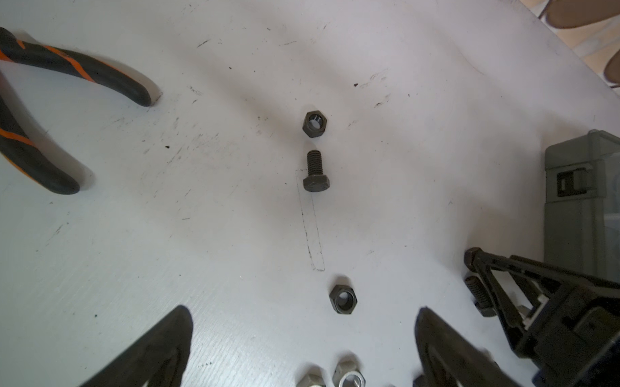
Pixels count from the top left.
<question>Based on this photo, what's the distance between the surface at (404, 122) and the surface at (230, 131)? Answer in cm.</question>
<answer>Approximately 18.3 centimetres</answer>
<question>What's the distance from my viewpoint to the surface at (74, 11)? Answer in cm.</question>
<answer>Approximately 18.5 centimetres</answer>
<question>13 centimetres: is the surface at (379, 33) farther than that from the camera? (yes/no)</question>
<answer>Yes</answer>
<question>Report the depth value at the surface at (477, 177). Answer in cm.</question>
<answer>Approximately 26.5 centimetres</answer>
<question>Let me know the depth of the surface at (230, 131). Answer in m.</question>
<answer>Approximately 0.203 metres</answer>
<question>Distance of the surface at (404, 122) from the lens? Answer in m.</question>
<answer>Approximately 0.251 metres</answer>
